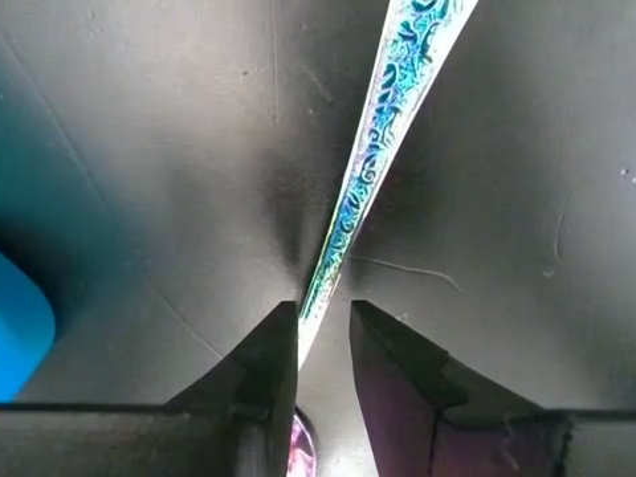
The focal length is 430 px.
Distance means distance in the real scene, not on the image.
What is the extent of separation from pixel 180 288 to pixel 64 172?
4.6 centimetres

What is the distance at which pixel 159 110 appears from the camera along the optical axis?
4.26 inches

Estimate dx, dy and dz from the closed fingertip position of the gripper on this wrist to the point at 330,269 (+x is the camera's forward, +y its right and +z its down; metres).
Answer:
(0.010, 0.003, -0.011)

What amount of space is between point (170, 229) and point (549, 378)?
0.122 m

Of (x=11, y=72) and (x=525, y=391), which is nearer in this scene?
(x=11, y=72)

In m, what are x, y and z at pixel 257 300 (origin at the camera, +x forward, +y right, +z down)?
(0.128, -0.018, 0.019)

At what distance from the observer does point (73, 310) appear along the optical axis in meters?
0.130

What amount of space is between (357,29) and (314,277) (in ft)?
0.210

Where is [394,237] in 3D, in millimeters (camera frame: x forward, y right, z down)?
(117, 20, 0)

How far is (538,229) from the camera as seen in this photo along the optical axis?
11.7 cm

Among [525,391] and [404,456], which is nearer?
[404,456]

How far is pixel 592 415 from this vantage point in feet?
0.121

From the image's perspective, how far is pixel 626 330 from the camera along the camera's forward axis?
0.422 feet

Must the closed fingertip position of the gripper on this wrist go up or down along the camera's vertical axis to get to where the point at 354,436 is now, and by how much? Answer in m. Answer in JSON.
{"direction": "down", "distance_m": 0.047}

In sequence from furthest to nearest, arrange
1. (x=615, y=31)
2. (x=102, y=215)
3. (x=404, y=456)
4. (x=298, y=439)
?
(x=298, y=439) → (x=102, y=215) → (x=615, y=31) → (x=404, y=456)

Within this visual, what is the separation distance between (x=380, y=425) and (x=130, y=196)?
0.087 m

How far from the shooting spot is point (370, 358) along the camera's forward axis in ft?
0.285

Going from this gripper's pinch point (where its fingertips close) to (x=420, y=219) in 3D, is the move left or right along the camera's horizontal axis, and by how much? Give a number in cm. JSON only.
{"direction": "right", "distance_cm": 2.6}

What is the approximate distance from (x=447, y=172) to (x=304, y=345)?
63 mm

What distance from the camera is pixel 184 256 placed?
0.405 ft

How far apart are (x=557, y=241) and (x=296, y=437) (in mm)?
97

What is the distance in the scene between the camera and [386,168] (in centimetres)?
11.0

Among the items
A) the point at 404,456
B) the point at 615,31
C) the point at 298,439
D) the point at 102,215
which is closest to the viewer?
the point at 404,456

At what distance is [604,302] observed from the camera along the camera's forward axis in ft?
0.411

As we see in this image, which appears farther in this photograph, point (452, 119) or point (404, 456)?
point (452, 119)

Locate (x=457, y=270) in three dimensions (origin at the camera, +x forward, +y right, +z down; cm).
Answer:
(12.2, 3.8, 0.9)

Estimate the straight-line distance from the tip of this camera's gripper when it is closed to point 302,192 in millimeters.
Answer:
33
